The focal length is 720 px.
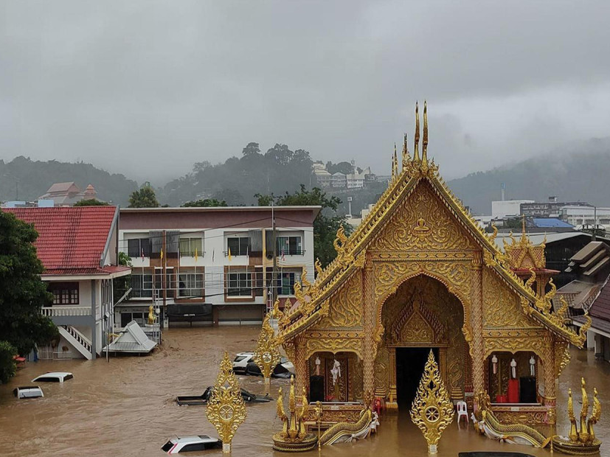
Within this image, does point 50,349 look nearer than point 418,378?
No

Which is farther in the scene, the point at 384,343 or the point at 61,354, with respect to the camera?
the point at 61,354

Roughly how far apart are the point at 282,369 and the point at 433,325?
9828 mm

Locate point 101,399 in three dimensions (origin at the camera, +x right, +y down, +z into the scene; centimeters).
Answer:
(-730, 613, 2544)

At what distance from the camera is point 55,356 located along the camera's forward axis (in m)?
33.8

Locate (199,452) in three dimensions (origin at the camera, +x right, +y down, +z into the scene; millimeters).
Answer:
(-2755, 5837, 18642)

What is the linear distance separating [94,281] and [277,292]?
15305 mm

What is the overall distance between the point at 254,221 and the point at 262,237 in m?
1.32

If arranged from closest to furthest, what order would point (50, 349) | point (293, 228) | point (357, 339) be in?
point (357, 339), point (50, 349), point (293, 228)

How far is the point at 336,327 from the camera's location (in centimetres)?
1940

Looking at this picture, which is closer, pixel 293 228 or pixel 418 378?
pixel 418 378

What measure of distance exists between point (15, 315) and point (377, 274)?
13.0 metres

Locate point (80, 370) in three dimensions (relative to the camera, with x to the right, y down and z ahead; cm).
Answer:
(-980, 621, 3092)

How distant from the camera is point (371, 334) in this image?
63.4 ft

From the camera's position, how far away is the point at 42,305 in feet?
85.2

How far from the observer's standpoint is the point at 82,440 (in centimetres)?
2018

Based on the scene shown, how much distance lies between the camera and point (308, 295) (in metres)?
19.5

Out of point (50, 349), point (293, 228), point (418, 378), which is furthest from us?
point (293, 228)

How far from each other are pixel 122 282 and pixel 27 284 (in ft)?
70.9

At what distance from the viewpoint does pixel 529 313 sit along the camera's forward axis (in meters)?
19.2

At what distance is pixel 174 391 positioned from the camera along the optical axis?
26.7 metres

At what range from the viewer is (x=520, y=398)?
2056 centimetres

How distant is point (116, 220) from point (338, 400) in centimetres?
2086
